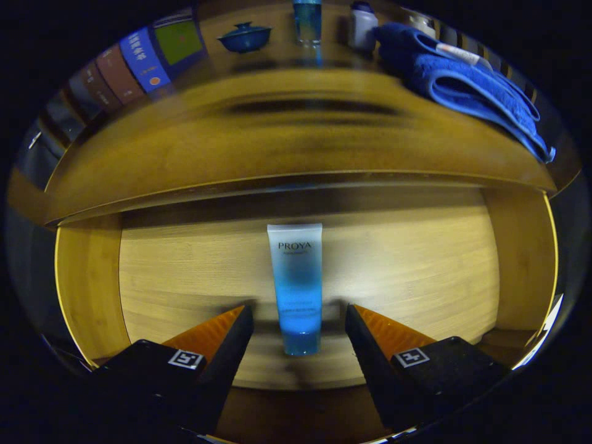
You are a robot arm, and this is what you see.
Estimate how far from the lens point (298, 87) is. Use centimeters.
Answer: Approx. 9.6 cm.
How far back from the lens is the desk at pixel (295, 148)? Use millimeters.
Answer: Approx. 75 mm.
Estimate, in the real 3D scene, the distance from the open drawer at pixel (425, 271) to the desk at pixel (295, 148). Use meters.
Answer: Approx. 0.177 m.
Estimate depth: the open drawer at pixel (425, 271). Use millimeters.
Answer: Approx. 162 mm.
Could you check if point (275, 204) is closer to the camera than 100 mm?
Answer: No.
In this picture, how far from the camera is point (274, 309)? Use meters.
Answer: Approx. 0.167 m.
